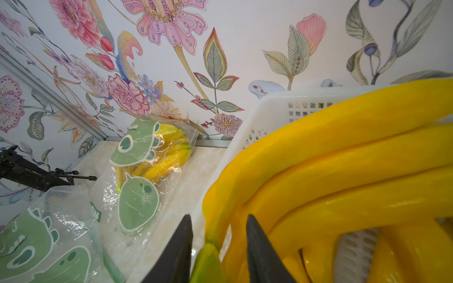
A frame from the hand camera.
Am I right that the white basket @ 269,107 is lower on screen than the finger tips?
Nope.
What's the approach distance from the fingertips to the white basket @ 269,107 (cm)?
19.2 cm.
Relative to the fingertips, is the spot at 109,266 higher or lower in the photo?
Lower.
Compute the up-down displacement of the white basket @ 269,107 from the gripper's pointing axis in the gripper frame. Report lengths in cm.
Up 0.9 cm.
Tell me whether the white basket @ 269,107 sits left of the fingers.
Nope.
